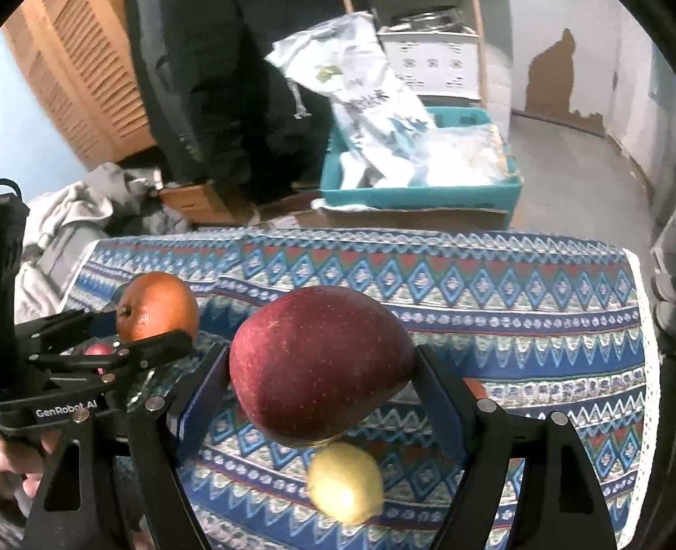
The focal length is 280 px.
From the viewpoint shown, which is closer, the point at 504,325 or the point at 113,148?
the point at 504,325

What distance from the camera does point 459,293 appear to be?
29.3 cm

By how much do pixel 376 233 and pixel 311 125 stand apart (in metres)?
0.33

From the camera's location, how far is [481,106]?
1.679 feet

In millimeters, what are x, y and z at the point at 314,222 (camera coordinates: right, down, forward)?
(-63, -139, 731)

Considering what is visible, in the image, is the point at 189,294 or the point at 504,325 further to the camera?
the point at 504,325

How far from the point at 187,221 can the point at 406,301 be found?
1007 mm

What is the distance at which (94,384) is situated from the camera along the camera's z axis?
80 mm

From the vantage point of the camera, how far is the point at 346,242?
1.130 feet

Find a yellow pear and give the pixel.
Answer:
(346,484)

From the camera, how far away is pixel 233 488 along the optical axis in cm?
21.5

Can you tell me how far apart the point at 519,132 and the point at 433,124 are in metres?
0.92

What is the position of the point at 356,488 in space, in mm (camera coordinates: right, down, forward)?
(17, 162, 168)

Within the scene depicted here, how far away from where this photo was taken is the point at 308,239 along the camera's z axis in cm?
36.0

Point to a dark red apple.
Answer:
[319,363]

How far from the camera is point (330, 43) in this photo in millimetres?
374

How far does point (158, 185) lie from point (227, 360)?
1103 mm

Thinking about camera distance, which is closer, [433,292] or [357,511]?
[357,511]

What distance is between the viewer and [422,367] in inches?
3.96
